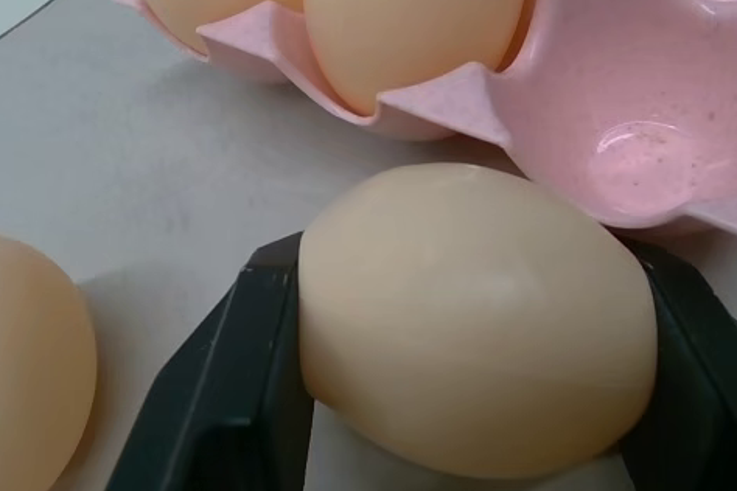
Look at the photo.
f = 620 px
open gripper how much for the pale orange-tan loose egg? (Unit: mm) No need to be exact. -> roughly 41 mm
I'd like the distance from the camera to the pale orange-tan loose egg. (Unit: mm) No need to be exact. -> The camera is 64 mm from the pale orange-tan loose egg.
